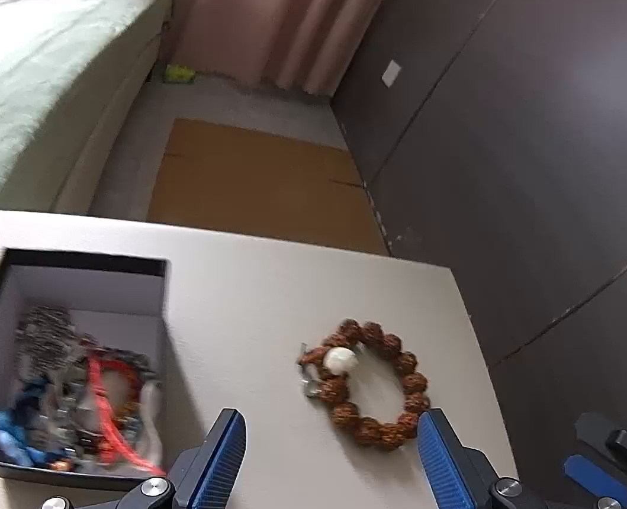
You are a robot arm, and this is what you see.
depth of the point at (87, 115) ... 20.2 in
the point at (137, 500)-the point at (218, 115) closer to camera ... the point at (137, 500)
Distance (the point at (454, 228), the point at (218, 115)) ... 36.2 in
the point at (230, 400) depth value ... 7.9 in
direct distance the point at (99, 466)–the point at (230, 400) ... 3.5 in
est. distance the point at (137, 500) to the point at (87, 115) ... 25.5 in
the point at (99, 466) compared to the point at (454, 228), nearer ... the point at (99, 466)
